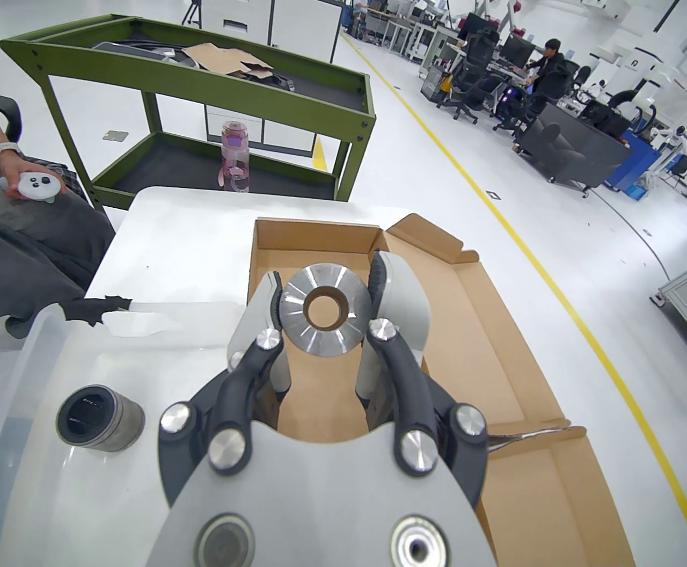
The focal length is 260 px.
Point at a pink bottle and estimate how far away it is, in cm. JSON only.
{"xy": [234, 156], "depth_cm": 70.1}
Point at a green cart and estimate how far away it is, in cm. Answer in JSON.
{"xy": [214, 91], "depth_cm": 45.5}
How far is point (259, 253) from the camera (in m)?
0.446
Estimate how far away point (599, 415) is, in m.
1.046
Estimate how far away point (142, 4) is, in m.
3.308
